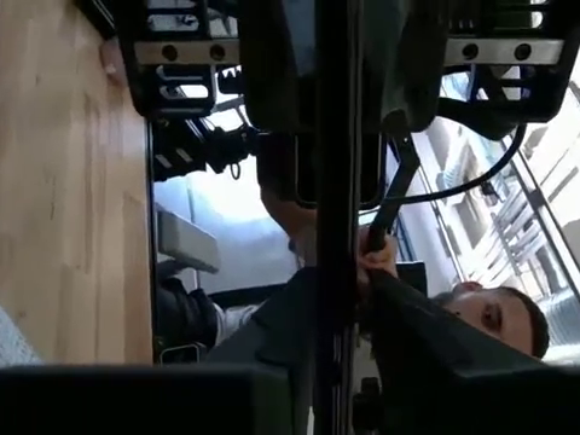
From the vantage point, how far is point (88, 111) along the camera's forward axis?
45.9 cm

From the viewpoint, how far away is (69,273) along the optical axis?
1.137 feet

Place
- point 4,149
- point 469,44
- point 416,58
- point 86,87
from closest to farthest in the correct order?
point 416,58 → point 469,44 → point 4,149 → point 86,87

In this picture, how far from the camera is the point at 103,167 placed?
454mm

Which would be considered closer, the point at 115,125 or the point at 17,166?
the point at 17,166

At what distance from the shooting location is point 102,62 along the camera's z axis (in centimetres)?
52.0

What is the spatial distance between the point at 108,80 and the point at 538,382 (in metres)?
0.59

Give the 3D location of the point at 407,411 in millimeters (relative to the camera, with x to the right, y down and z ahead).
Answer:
(22, 36, 70)

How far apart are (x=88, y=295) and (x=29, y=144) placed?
0.470 ft

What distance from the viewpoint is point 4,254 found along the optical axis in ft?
0.95

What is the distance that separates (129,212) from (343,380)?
0.44 m

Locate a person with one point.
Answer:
(500, 319)

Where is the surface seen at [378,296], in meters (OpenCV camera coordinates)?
(0.020, 0.018, 0.086)

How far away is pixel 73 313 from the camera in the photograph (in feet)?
1.10

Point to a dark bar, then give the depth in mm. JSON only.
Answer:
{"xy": [337, 181], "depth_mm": 84}

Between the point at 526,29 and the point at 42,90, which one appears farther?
the point at 42,90

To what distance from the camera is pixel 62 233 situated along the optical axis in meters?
0.36

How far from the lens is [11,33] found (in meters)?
0.38

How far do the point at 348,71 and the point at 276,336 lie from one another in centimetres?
5.2
